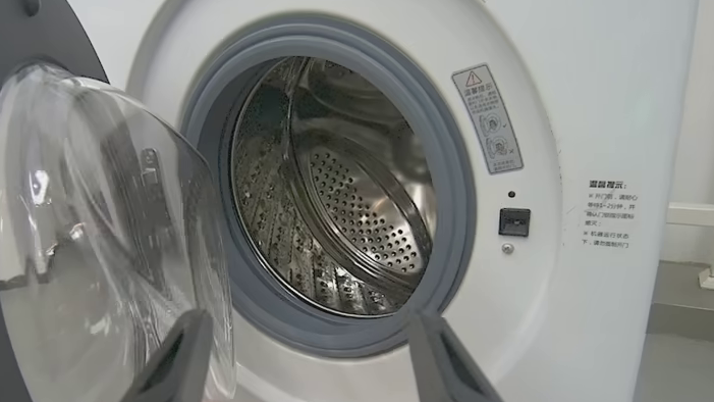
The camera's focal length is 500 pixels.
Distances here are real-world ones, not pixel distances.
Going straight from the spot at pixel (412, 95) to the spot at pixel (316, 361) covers 30.5 cm.
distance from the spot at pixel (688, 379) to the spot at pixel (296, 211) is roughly 81.5 cm
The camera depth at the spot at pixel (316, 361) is 55.2 cm.
